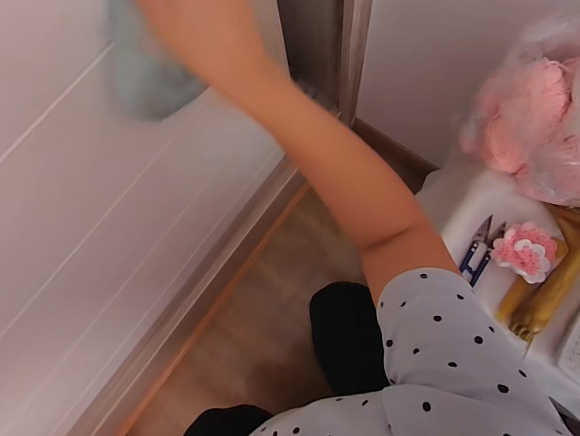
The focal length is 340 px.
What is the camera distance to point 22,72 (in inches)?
9.51

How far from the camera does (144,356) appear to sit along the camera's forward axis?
2.281 ft

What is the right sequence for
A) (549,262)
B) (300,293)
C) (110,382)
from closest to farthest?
(549,262) < (110,382) < (300,293)

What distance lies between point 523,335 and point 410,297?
0.683ft

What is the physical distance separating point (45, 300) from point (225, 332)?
51.4cm

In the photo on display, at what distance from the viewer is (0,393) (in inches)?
16.29

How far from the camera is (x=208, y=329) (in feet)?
2.80

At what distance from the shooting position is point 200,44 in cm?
22.8

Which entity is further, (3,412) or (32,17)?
(3,412)

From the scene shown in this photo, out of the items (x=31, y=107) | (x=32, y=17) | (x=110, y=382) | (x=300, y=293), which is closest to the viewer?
(x=32, y=17)

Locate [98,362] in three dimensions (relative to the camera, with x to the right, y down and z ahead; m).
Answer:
(-0.296, 0.227, 0.562)

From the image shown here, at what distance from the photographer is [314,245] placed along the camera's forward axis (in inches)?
32.14

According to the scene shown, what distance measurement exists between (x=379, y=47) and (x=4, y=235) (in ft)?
2.19

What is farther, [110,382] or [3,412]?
[110,382]

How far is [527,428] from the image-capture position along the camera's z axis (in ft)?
0.52

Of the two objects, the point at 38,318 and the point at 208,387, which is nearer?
the point at 38,318

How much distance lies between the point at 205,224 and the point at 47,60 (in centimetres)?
36.5

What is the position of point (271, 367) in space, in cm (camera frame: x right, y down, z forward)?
(-4.0, 35.8, 81.1)

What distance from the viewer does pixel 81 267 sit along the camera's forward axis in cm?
39.7

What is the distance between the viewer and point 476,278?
37.7cm

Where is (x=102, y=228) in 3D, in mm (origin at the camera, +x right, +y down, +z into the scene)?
(-201, 12, 387)

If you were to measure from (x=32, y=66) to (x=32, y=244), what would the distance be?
16.2 cm

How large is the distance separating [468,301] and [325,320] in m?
0.42
